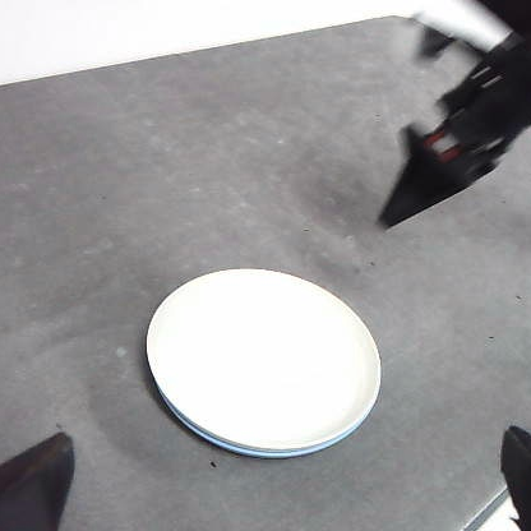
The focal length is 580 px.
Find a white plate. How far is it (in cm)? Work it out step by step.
Pixel: (262, 360)
Edge pixels: (149, 363), (379, 363)
Span in pixels = 379 − 149 = 230 px
Physical span ≈ 20.4 cm
Distance from the camera = focal length × physical span / span in pixels = 580 × 20.4 / 230 = 51.4 cm
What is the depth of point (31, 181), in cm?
65.1
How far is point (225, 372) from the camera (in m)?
0.501
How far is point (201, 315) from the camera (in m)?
0.538
